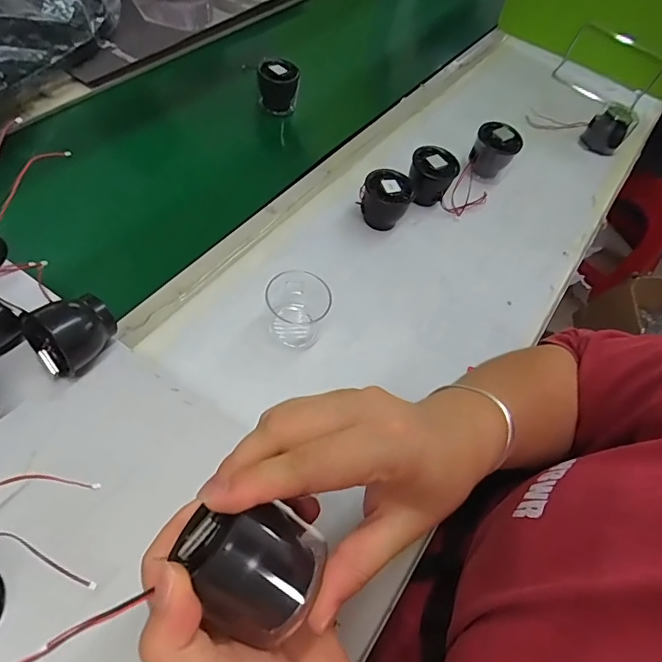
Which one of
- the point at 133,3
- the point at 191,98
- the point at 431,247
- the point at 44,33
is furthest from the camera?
the point at 191,98

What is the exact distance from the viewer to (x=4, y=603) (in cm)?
29.7

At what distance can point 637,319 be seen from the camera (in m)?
1.176

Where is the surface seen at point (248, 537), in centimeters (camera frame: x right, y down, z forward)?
(-3.7, 9.2, 20.9)

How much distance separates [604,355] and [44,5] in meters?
0.758

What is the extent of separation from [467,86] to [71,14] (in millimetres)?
599

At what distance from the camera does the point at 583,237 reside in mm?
602

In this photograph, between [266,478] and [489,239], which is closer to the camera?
[266,478]

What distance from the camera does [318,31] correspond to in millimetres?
972

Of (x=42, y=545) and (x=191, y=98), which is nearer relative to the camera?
(x=42, y=545)

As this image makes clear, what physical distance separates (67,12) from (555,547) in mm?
790

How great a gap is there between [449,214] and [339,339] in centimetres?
23.9

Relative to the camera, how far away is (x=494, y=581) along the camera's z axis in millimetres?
275

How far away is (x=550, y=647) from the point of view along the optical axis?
0.226m

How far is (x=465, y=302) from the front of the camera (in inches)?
19.53

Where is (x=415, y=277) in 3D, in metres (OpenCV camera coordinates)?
(0.091, -0.057, 0.501)

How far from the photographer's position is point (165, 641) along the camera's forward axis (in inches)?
6.81

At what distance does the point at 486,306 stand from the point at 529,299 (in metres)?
0.062

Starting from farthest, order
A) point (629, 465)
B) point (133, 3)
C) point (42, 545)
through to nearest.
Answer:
point (133, 3)
point (42, 545)
point (629, 465)

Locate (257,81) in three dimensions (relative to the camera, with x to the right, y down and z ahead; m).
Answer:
(-0.099, -0.339, 0.633)

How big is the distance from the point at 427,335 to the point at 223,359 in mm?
204

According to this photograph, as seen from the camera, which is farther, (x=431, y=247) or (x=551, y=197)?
(x=551, y=197)

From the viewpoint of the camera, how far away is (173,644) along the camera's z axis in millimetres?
173
